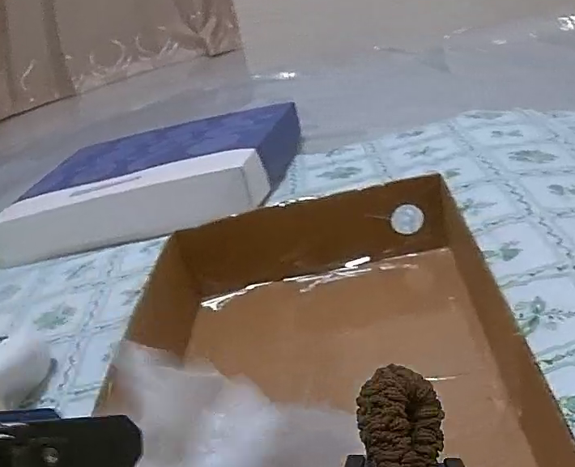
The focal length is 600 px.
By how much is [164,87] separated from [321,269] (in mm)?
1265

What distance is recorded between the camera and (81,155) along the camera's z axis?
2.809 ft

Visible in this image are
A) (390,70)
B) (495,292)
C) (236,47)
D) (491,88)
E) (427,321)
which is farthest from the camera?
(236,47)

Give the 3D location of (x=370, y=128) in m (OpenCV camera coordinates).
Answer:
(0.108, -0.143, 0.808)

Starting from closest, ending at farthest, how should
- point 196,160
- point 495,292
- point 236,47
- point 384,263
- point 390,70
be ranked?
point 495,292 → point 384,263 → point 196,160 → point 390,70 → point 236,47

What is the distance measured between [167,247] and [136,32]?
185.9 centimetres

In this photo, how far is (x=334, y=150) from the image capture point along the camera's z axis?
0.76 metres

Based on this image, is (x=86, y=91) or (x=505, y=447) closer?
(x=505, y=447)

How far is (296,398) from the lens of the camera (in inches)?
14.14

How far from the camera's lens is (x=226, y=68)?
1.67 m

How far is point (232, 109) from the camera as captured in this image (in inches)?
43.45

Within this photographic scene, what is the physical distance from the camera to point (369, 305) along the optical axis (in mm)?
428

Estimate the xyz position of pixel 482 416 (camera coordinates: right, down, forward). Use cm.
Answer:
(10.3, 9.7, 30.3)

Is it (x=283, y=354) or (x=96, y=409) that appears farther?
(x=283, y=354)

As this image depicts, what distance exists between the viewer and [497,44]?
1162 millimetres

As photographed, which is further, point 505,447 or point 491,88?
point 491,88

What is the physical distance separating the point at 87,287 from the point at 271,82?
30.43 inches

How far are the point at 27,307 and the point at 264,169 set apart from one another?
0.950ft

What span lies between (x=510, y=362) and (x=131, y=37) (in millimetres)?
2083

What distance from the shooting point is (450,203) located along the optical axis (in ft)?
1.40

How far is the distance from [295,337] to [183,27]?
1903mm

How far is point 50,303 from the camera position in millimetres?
579

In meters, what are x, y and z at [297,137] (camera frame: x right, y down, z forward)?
(0.011, -0.128, 0.806)
